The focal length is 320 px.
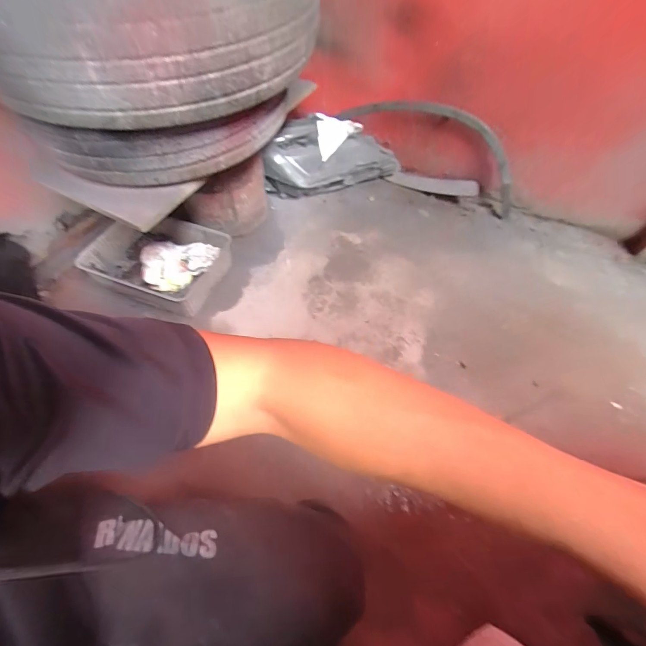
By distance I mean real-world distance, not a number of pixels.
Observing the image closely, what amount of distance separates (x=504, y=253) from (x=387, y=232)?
396 mm

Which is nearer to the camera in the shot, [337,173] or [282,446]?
[282,446]

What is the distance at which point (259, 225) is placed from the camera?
1.05 m

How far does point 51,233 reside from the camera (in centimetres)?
98.1

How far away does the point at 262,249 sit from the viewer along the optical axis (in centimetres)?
103.7

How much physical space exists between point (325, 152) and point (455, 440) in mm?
1115

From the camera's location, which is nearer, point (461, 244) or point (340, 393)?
point (340, 393)

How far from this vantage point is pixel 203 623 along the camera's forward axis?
14.70 inches

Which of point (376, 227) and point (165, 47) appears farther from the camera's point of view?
point (376, 227)

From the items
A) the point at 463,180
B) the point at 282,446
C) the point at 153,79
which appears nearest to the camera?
the point at 153,79

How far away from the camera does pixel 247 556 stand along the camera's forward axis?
0.41 m

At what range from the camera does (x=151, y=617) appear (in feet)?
1.19

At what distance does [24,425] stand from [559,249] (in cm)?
134.4

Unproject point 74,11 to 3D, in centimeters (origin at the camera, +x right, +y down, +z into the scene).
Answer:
(-30.5, -38.2, 39.8)

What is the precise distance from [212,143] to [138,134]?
4.97 inches

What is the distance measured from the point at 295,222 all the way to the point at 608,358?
1.01 metres

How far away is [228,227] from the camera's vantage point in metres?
1.02

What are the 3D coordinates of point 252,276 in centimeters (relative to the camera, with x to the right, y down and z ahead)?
(-21.0, -13.9, 97.1)

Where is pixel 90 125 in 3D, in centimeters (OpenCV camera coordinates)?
(-37.1, -31.6, 51.8)

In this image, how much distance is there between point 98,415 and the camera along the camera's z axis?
17.8 centimetres

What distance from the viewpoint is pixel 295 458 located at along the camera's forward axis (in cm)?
77.5

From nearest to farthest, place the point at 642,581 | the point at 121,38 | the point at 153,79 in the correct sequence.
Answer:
the point at 642,581, the point at 121,38, the point at 153,79

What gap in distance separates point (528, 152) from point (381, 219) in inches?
20.54
